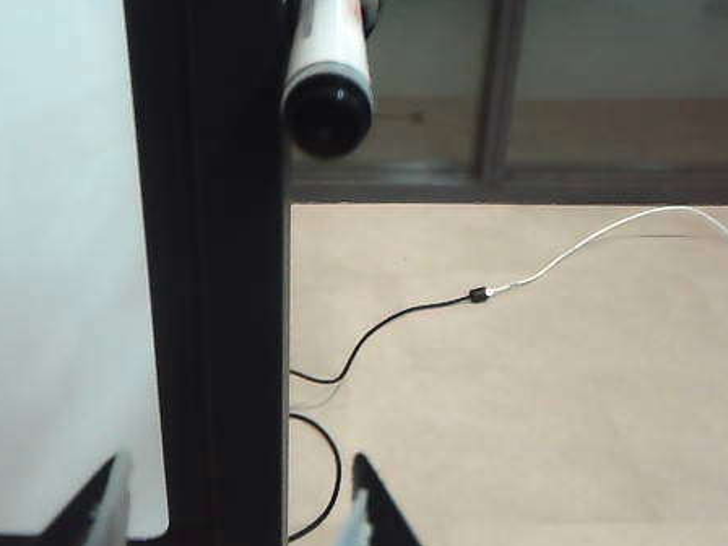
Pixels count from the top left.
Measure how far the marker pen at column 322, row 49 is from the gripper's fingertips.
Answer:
Around 69 mm, I'd say.
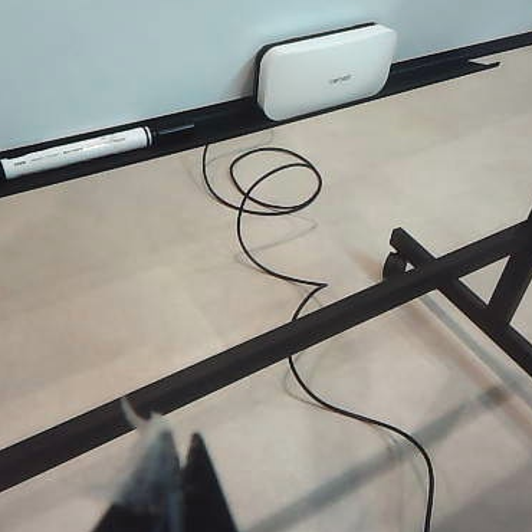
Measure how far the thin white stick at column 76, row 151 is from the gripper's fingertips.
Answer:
Around 393 mm, I'd say.
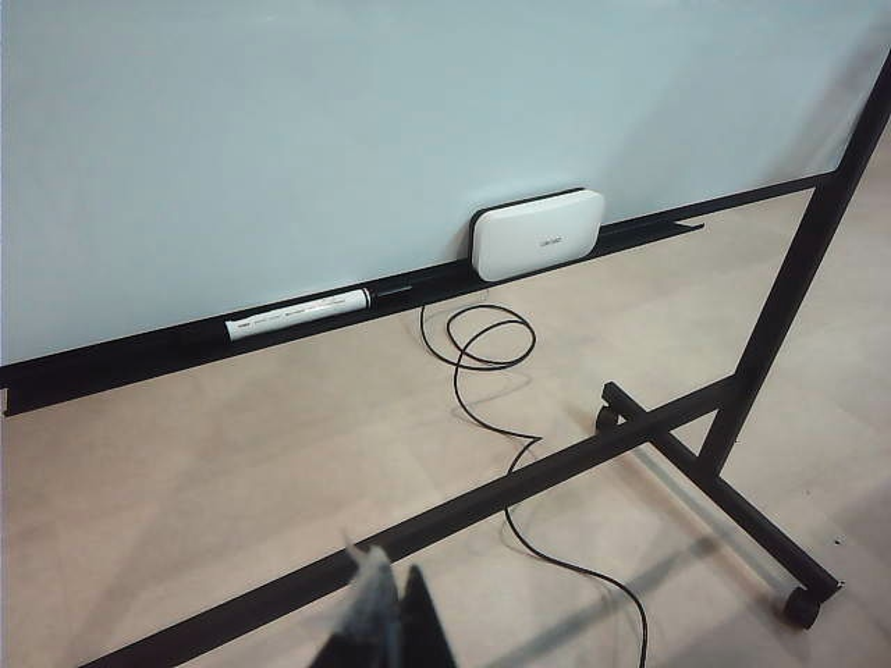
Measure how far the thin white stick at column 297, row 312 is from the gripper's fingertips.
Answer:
Around 395 mm, I'd say.
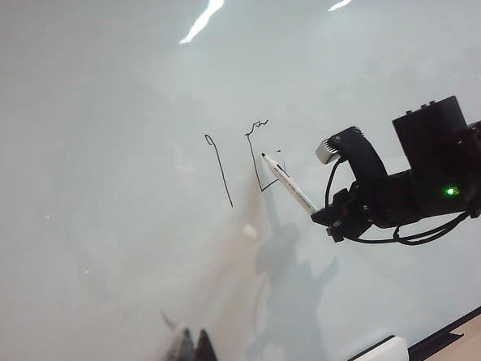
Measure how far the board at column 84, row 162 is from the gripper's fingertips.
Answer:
Around 437 mm, I'd say.
